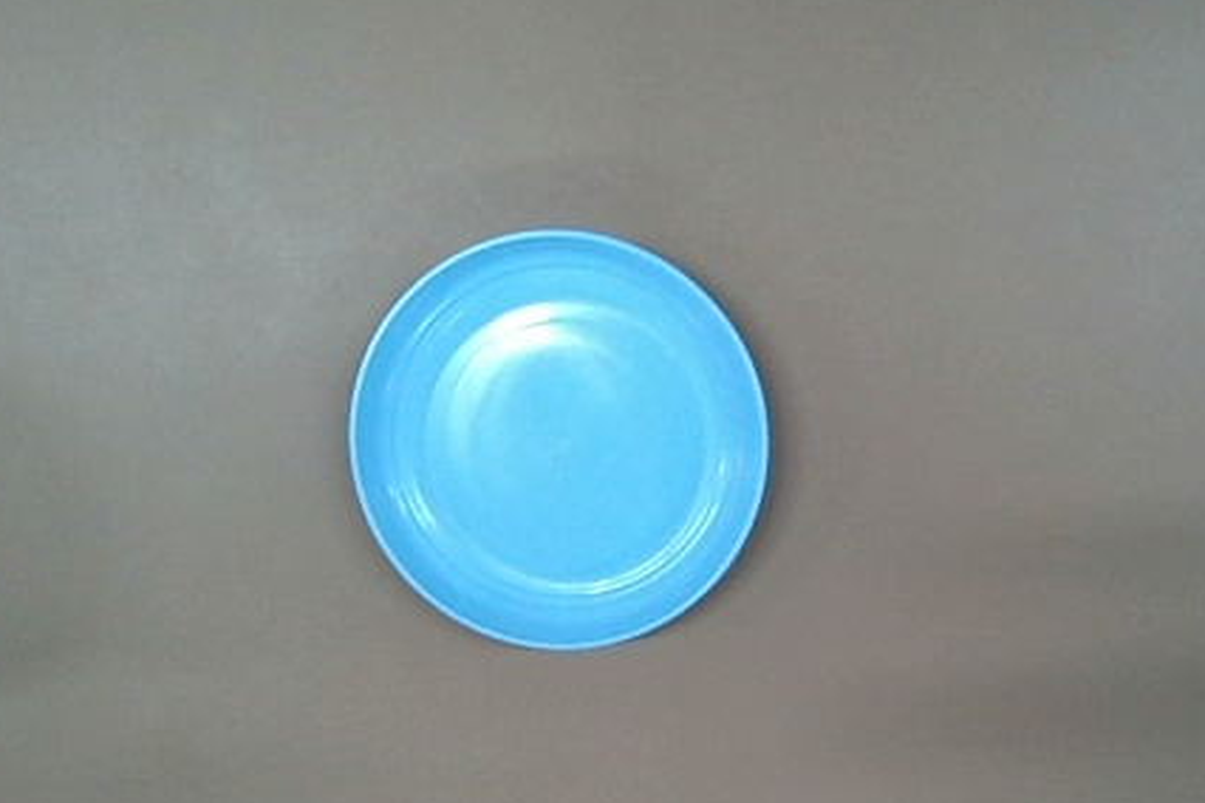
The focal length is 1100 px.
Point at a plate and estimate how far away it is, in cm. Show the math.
Position in the image: (564, 442)
Edge pixels: (349, 439), (770, 439)
Size in pixels = 770 - 349 = 421 px
True size ≈ 20.2 cm
Depth = focal length * true size / size in pixels = 1100 * 20.2 / 421 = 52.8 cm
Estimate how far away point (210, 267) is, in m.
0.534
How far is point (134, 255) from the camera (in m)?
0.534
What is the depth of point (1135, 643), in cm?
55.7
